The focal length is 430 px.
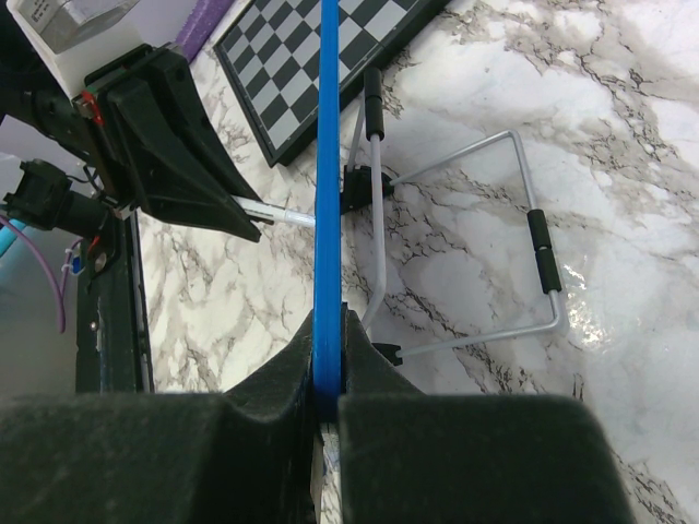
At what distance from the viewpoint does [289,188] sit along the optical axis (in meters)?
0.441

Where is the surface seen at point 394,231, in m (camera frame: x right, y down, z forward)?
(0.034, -0.026, 0.343)

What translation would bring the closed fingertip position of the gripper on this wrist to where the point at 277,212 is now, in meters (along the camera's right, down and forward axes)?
(-0.043, -0.054, 0.132)

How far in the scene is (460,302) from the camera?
0.954 feet

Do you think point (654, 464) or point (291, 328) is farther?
point (291, 328)

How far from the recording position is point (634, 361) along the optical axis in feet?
0.732

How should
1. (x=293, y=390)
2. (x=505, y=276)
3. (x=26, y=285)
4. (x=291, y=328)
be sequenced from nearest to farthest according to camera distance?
(x=293, y=390), (x=505, y=276), (x=291, y=328), (x=26, y=285)

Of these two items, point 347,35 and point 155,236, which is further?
point 155,236

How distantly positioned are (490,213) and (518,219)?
0.067ft

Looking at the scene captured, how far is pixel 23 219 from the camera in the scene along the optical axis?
57.9 cm

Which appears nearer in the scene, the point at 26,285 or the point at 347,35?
the point at 347,35

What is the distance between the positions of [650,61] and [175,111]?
302 mm

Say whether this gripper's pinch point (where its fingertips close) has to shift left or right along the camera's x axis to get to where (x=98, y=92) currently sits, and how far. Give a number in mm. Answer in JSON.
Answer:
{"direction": "left", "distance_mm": 129}

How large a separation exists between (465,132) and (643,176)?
12.9 centimetres

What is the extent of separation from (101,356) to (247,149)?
32.9 centimetres

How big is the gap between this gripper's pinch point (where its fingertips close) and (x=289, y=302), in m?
0.243

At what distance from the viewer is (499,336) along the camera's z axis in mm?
266

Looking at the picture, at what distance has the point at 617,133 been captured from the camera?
267 millimetres

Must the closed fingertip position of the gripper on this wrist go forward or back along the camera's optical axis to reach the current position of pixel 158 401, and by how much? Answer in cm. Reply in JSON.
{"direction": "back", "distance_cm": 11.5}

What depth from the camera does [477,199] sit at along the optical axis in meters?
0.309

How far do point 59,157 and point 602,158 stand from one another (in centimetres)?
97.6

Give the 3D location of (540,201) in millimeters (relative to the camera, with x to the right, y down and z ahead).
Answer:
(124, -42, 282)

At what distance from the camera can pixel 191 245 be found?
518 mm

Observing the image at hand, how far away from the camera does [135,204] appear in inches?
11.69

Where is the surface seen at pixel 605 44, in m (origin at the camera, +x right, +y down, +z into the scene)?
(0.174, -0.151, 0.291)

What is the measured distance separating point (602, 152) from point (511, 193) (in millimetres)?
59

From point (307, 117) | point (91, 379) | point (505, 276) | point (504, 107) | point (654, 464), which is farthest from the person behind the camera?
point (91, 379)
